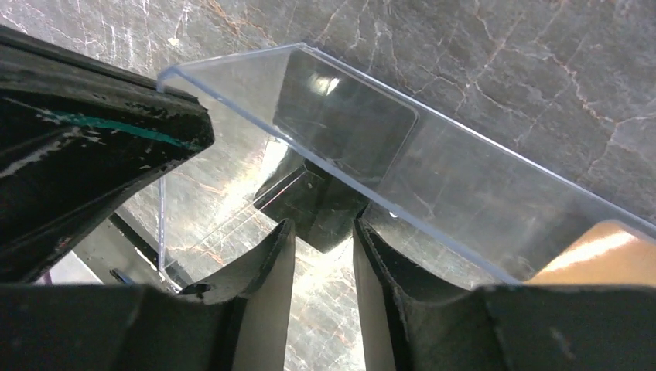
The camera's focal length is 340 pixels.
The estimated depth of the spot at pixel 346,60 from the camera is 12.5 centimetres.
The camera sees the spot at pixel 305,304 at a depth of 20.9 centimetres.
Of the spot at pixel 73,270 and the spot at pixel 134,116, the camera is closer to the spot at pixel 134,116.
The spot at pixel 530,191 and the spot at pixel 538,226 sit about 1.4 centimetres from each other.
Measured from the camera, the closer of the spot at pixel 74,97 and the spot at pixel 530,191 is the spot at pixel 74,97.
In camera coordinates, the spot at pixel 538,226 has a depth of 11.9 centimetres.
